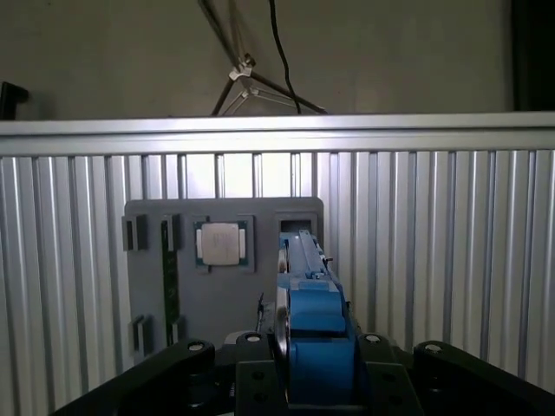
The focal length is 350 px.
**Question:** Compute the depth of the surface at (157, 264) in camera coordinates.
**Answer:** Seen from the camera, the surface at (157, 264) lies at a depth of 35.6 cm.

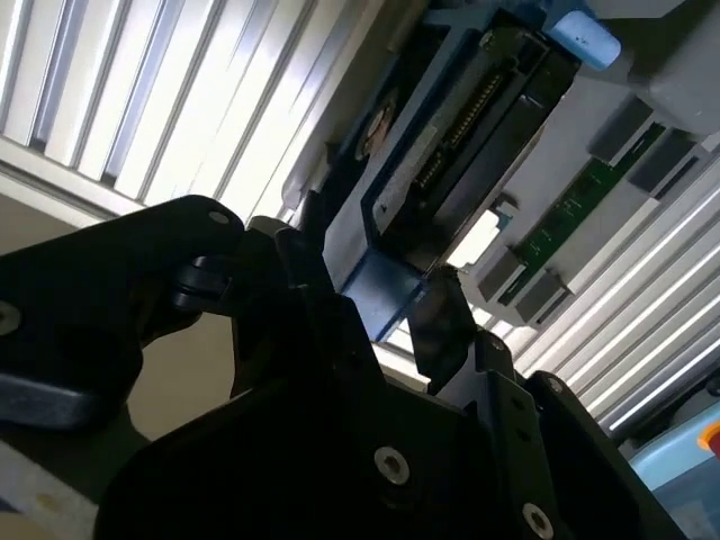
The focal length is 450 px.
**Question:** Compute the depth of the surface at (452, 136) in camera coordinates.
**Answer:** Seen from the camera, the surface at (452, 136) lies at a depth of 11.3 cm.

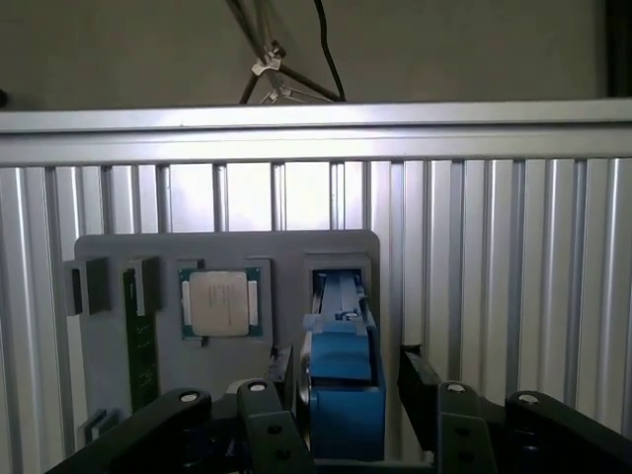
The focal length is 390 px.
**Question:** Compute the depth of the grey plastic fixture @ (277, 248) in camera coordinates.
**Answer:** Seen from the camera, the grey plastic fixture @ (277, 248) lies at a depth of 25.7 cm.

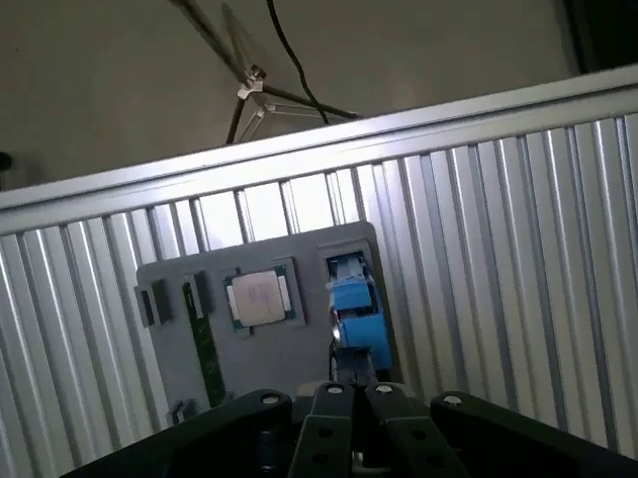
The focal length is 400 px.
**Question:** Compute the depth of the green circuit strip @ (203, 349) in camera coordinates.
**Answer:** Seen from the camera, the green circuit strip @ (203, 349) lies at a depth of 32.1 cm.

